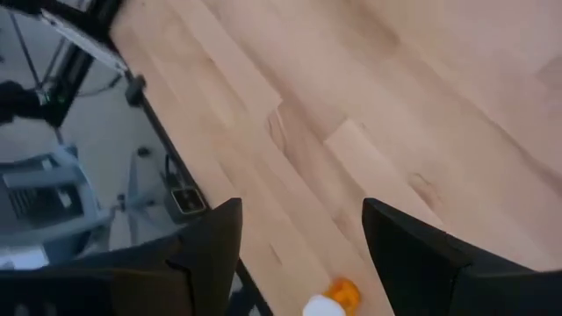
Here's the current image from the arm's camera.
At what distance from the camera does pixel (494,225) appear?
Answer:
25.9 centimetres.
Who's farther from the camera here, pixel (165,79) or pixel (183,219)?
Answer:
Pixel (165,79).
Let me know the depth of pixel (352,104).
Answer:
32.5 centimetres.
